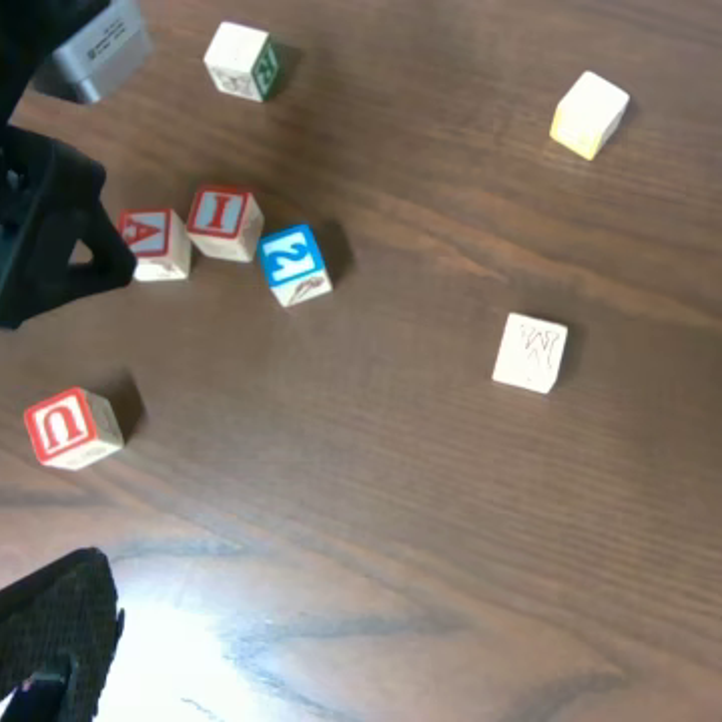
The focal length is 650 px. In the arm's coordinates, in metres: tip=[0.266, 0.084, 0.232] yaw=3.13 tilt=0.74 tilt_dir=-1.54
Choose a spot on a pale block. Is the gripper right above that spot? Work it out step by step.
Pale block: at (530, 359)
Going straight down, the gripper lands at: (440, 574)
Gap right in the image ≈ 0.044 m
Gap up in the image ≈ 0.102 m
Image right, in the arm's axes = (cos(yaw), sin(yaw)) = (cos(3.13), sin(3.13)) = (-1.000, 0.012)
Image up, in the arm's axes = (-sin(yaw), cos(yaw)) = (-0.012, -1.000)
Move = gap right × image right + gap up × image up = 0.044 × (-1.000, 0.012) + 0.102 × (-0.012, -1.000) = (-0.045, -0.101) m
Target = tip + move = (0.266, 0.084) + (-0.045, -0.101) = (0.221, -0.017) m
Length of the move = √((-0.045)² + (-0.101)²) = 0.111 m
Lined up (within 0.02 m)? 0.111 ≥ 0.02, so no
